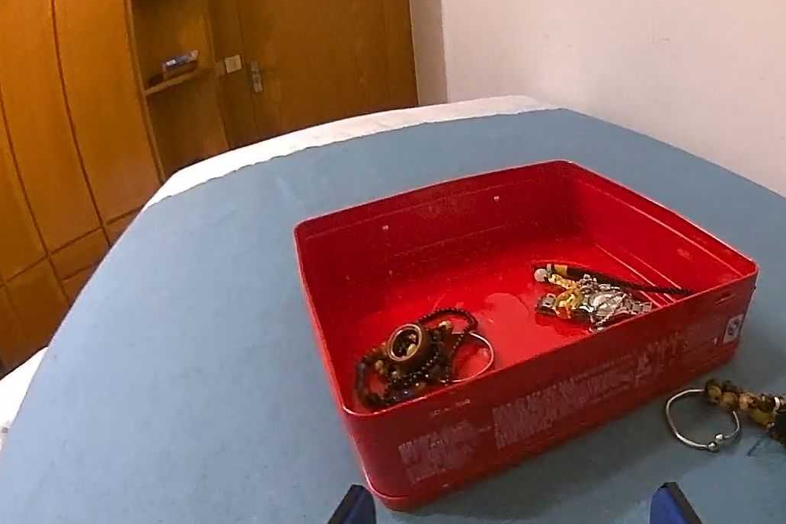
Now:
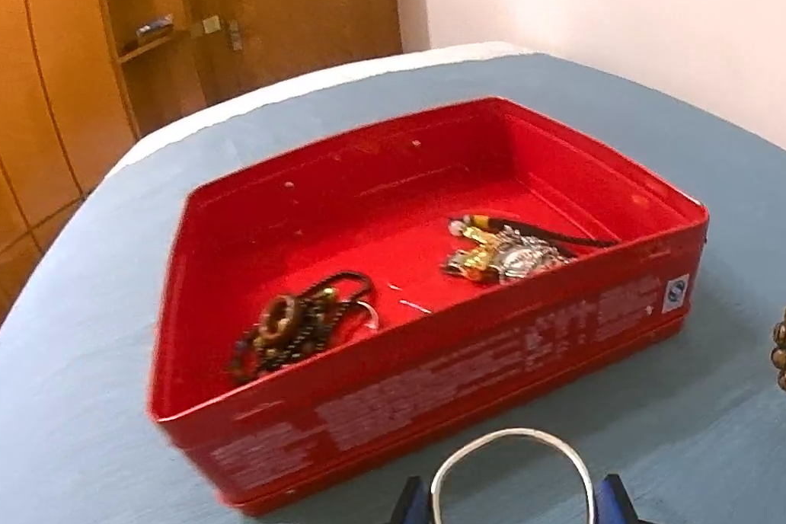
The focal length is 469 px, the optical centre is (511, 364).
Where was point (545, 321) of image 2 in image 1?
[652, 347]
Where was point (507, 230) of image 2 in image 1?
[586, 277]
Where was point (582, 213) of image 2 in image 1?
[643, 264]
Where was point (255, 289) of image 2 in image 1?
[360, 321]
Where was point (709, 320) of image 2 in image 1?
[753, 350]
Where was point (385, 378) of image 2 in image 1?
[545, 387]
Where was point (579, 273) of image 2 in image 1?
[672, 313]
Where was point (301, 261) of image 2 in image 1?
[399, 298]
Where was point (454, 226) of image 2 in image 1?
[538, 273]
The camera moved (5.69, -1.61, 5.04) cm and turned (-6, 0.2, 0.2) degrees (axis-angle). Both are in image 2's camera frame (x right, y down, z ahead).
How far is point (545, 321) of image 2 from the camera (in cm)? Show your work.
In image 1: (652, 347)
Lens distortion: small
Without the rotation = (652, 347) rotated by (6, -0.2, -0.2) degrees = (651, 297)
Disparity in x = 651 - 545 = 106 px
Pixels from centre = 651 - 511 = 140 px
Depth = (focal length × move right - pixels from centre × move ahead) / disparity = (469 × 5.69 - 140 × 5.04) / 106 = (2668.61 - 705.6) / 106 = 1963.01 / 106 = 18.5 cm
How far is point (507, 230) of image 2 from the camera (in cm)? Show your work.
In image 1: (586, 277)
Lens distortion: small
Without the rotation = (586, 277) rotated by (6, -0.2, -0.2) degrees = (586, 225)
Disparity in x = 586 - 507 = 79 px
Pixels from centre = 586 - 511 = 75 px
Depth = (focal length × move right - pixels from centre × move ahead) / disparity = (469 × 5.69 - 75 × 5.04) / 79 = (2668.61 - 378) / 79 = 2290.61 / 79 = 29.0 cm
